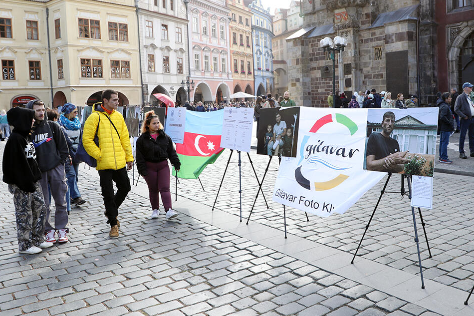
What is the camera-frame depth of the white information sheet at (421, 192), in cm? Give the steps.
Edge pixels: (422, 176), (421, 208)
Actual span across the view ≈ 31.4 cm
Apparent span = √((422 - 421)² + (208 - 176)²) = 32 px
Focal length ≈ 420 px
Distance = focal length × actual span / apparent span = 420 × 31.4 / 32 = 412.1 cm
